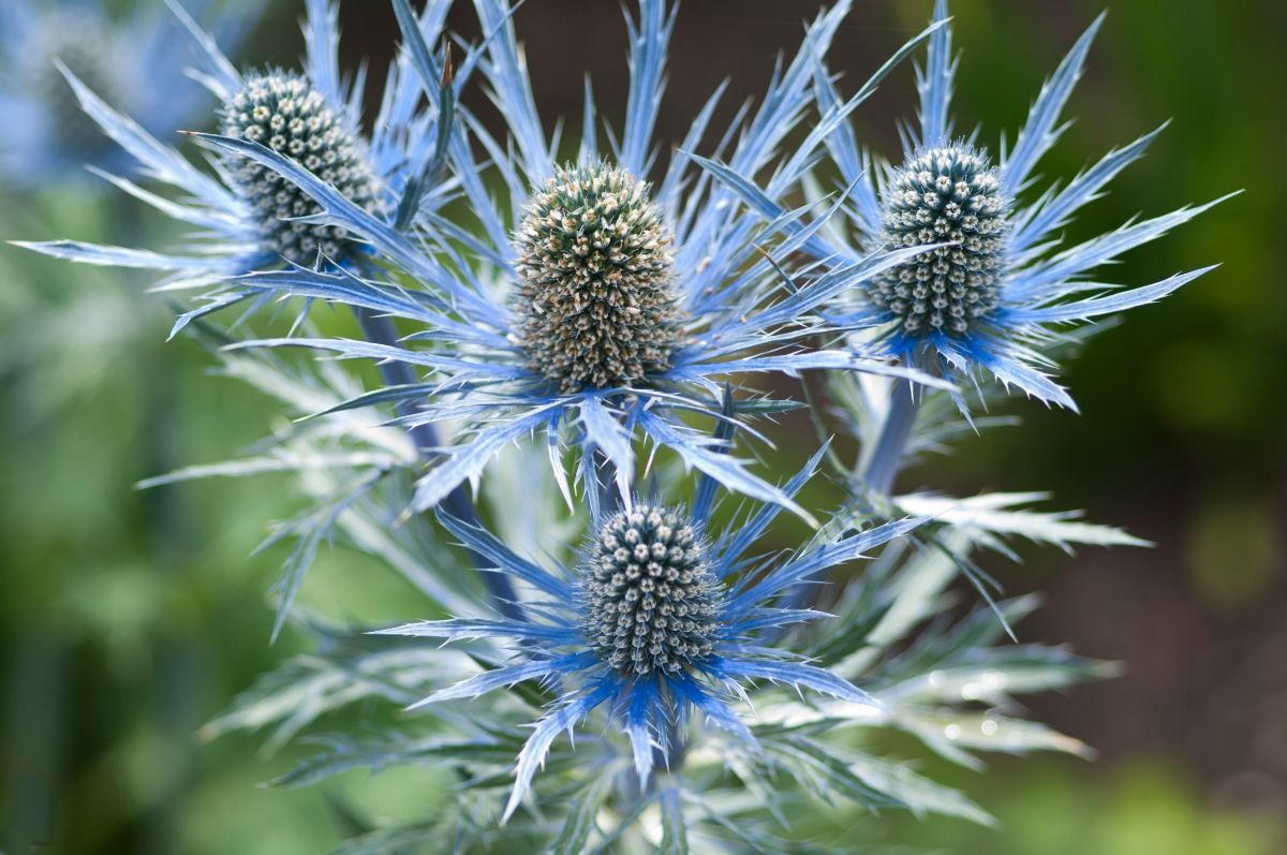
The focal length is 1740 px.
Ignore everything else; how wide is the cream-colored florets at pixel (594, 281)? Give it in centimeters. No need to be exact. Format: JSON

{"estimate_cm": 2}

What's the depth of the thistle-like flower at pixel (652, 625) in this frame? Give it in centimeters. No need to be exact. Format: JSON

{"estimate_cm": 24}

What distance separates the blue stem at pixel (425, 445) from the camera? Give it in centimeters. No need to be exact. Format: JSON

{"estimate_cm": 27}

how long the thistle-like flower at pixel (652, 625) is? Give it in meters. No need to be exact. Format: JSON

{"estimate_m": 0.07}

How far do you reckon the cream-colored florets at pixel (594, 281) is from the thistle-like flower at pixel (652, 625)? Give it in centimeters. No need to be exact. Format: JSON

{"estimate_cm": 5}

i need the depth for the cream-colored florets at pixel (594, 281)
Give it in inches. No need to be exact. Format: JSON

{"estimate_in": 10}

